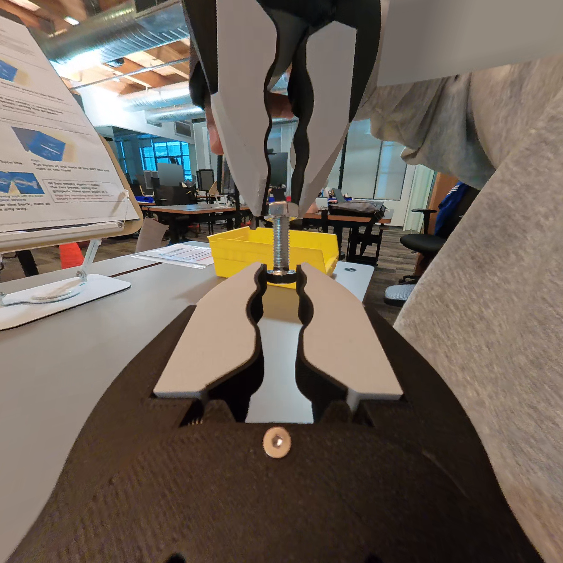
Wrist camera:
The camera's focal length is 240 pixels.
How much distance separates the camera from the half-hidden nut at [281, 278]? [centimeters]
12.9 centimeters.
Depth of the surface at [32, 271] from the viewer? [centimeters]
163.4 centimeters.
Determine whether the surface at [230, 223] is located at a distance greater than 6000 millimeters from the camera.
No.
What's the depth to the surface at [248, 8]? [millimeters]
101 millimeters.
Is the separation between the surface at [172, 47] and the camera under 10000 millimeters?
Yes.
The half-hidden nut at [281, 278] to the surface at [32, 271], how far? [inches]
90.1 inches.
